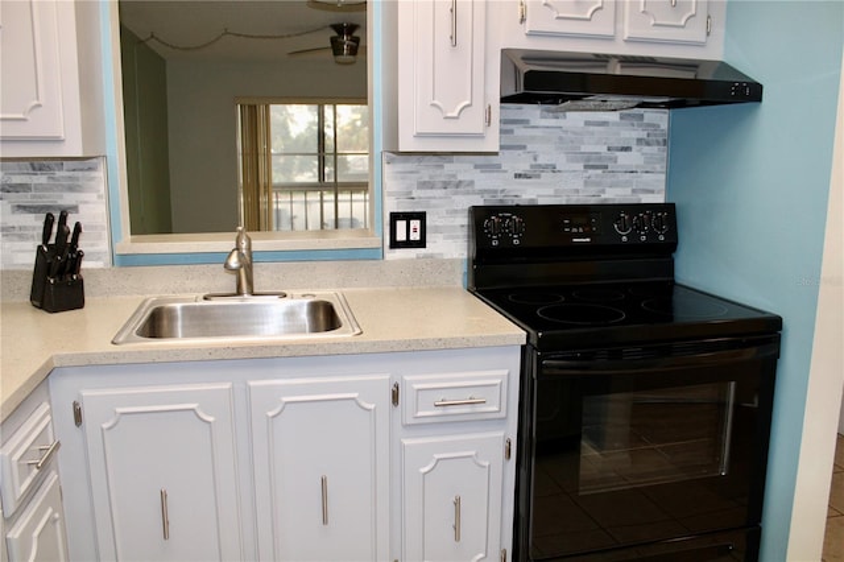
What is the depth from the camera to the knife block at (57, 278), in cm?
195.9
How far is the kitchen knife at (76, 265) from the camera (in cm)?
199.7
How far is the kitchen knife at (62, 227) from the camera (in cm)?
199.6
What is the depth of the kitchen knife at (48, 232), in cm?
201.4
